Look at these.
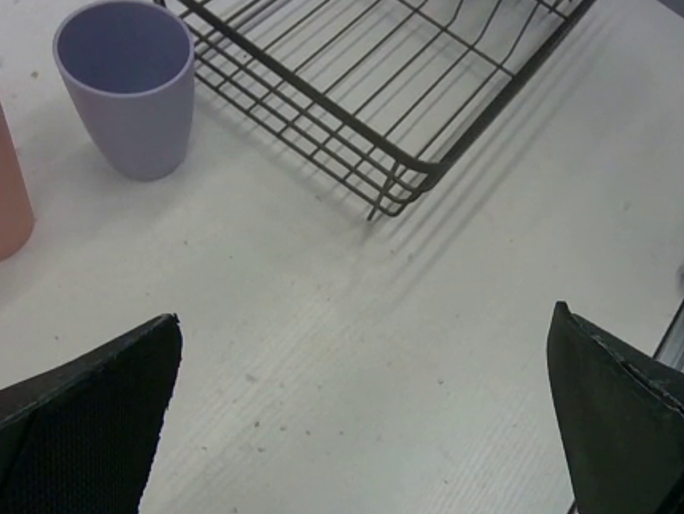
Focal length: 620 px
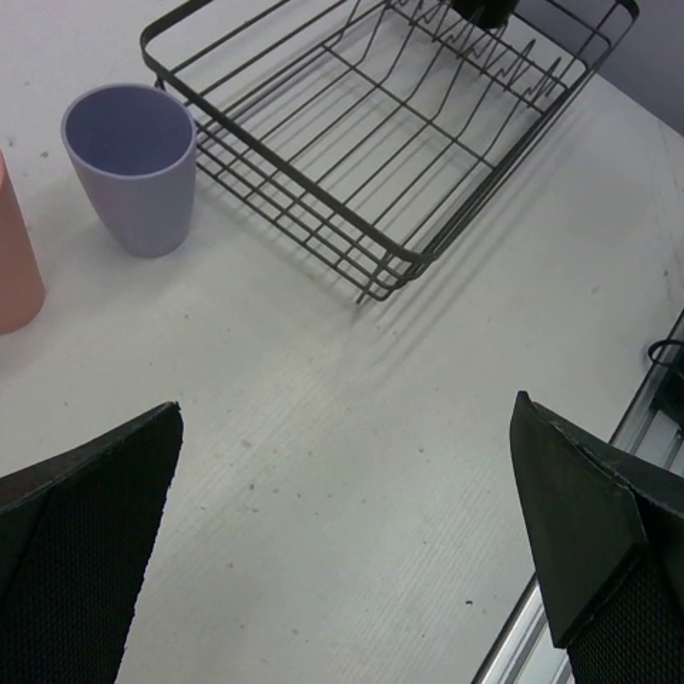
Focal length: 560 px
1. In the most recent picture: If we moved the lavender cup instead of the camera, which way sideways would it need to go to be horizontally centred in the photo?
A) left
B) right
B)
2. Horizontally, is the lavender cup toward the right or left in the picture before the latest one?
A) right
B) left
B)
